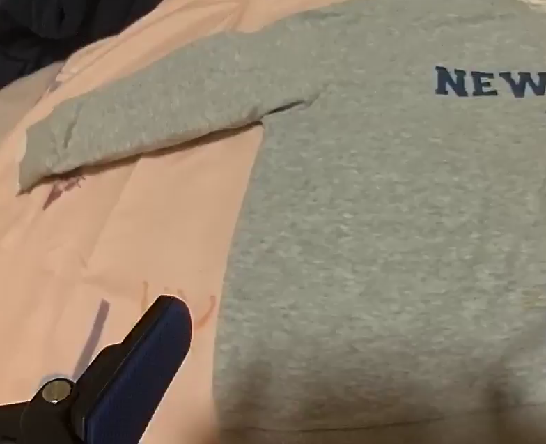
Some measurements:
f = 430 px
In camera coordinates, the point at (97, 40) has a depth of 18.5 inches.
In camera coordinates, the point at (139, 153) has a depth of 13.3 inches.
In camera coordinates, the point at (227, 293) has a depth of 9.7 inches.
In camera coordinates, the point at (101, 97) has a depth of 15.5 inches.
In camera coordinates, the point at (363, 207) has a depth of 10.0 inches.
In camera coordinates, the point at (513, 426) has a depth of 6.2 inches.
